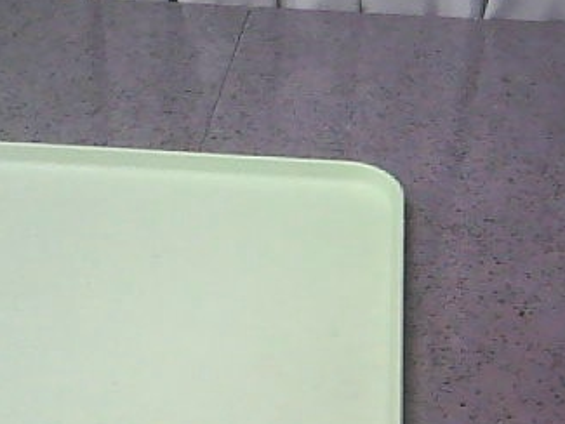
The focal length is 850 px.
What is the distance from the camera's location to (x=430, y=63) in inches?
24.78

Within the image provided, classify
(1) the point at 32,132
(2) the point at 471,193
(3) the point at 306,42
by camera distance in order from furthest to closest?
(3) the point at 306,42 > (1) the point at 32,132 > (2) the point at 471,193

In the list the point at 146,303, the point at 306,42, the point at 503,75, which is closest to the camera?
the point at 146,303

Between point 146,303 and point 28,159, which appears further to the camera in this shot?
point 28,159

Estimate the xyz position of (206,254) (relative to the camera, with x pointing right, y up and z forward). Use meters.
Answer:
(-0.039, -0.022, 0.452)

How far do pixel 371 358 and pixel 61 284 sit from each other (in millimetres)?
158

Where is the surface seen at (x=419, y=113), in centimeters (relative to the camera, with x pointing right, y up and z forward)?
(9.2, 6.6, 57.2)

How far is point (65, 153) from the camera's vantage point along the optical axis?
0.521 meters

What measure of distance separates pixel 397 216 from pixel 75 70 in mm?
277

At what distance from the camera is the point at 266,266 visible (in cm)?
44.4

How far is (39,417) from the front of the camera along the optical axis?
0.368 meters

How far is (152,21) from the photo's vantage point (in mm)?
690

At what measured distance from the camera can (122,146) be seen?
0.543 metres

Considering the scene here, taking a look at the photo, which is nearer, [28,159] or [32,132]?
[28,159]

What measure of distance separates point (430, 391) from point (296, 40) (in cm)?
36.0

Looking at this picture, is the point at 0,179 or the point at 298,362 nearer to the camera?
the point at 298,362

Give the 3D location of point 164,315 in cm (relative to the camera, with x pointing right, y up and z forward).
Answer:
(-5.6, -5.0, 41.6)

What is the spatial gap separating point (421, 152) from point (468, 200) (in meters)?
0.058

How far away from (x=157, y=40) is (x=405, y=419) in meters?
0.397

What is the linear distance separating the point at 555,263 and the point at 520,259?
0.019m

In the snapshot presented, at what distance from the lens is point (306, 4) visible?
0.717m

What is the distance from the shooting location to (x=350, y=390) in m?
0.374

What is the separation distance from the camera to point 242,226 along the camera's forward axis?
471 mm
